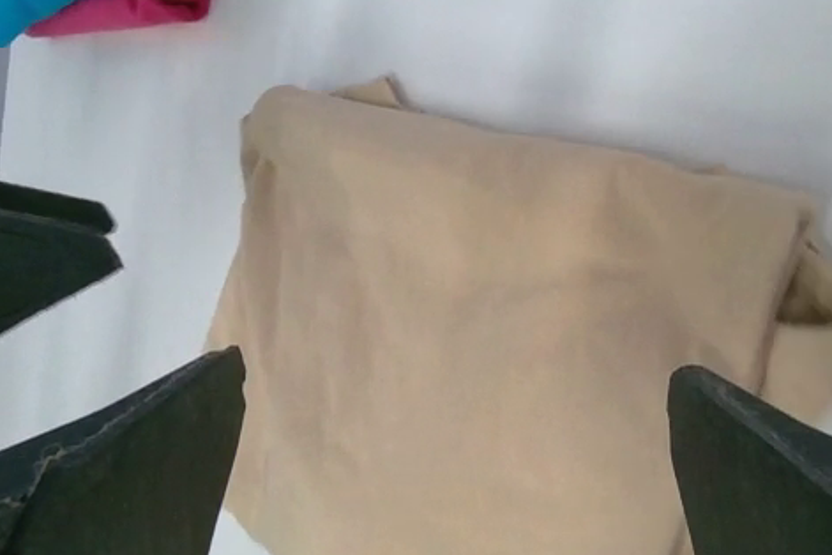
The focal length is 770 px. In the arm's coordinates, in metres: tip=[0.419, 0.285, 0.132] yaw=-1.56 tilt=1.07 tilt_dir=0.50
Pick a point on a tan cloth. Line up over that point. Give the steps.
Tan cloth: at (486, 278)
Spot straight below the gripper: (712, 344)
Error right in the image ≈ -0.078 m
Error up in the image ≈ 0.021 m
Image right, in the arm's axes = (cos(yaw), sin(yaw)) = (cos(-1.56), sin(-1.56)) = (0.011, -1.000)
Image up, in the arm's axes = (-sin(yaw), cos(yaw)) = (1.000, 0.011)
Move = error right × image right + error up × image up = -0.078 × (0.011, -1.000) + 0.021 × (1.000, 0.011) = (0.020, 0.078) m
New position = tip + move = (0.419, 0.285) + (0.020, 0.078) = (0.439, 0.363) m
Distance to move = √(0.020² + 0.078²) = 0.081 m
Already lined up (within 0.02 m)? 0.081 ≥ 0.02, so no
